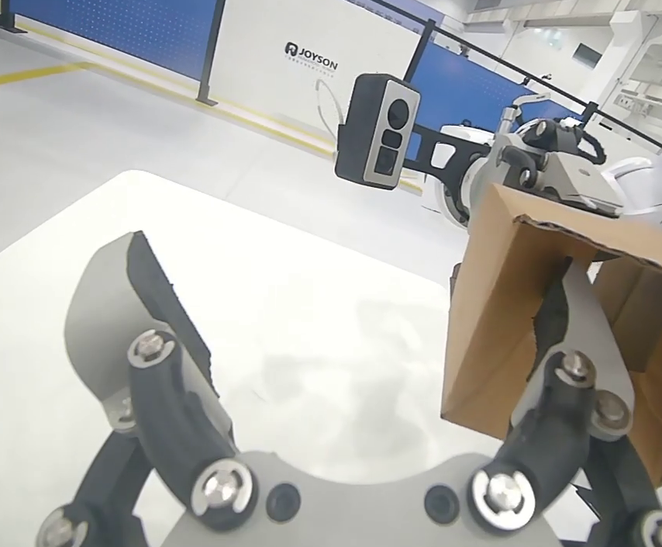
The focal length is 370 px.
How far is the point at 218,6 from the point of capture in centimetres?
245.2

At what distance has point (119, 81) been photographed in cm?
255.7

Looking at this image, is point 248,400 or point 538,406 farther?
point 248,400

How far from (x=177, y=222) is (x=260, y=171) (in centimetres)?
178.1

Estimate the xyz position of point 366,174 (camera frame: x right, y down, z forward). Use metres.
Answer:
(0.021, -0.061, 0.223)

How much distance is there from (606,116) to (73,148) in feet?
12.240

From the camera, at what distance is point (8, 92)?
6.242 feet

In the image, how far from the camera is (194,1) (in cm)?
244.9

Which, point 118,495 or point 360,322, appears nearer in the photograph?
point 118,495

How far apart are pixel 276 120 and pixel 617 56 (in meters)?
4.172

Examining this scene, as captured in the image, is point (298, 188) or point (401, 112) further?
point (298, 188)

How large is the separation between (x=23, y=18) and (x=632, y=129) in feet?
16.416

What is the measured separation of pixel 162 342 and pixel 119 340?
11 mm

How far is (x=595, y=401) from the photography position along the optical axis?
0.246ft

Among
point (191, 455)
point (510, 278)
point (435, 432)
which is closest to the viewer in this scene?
point (191, 455)

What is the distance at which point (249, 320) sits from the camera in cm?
45.3

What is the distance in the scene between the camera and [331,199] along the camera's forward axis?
227.7 cm

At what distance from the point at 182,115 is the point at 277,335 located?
2.516 metres

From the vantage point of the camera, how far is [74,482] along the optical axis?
273 millimetres

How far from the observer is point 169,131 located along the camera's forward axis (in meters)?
2.209

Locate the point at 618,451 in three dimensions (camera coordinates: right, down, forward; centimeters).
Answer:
(5.9, 3.7, 7.2)

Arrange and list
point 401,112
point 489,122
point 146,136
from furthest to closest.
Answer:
point 489,122 > point 146,136 > point 401,112

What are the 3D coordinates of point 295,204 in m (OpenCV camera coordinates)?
(-0.195, -0.382, 2.062)
